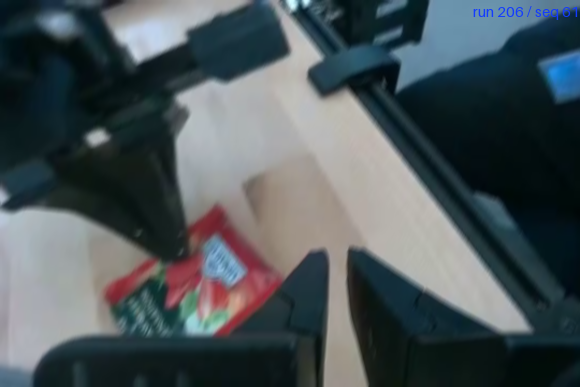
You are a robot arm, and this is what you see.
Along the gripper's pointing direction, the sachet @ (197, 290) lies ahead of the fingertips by 55 millimetres.
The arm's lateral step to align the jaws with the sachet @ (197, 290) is 64 millimetres left.
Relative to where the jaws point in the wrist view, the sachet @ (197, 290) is 51 millimetres down.
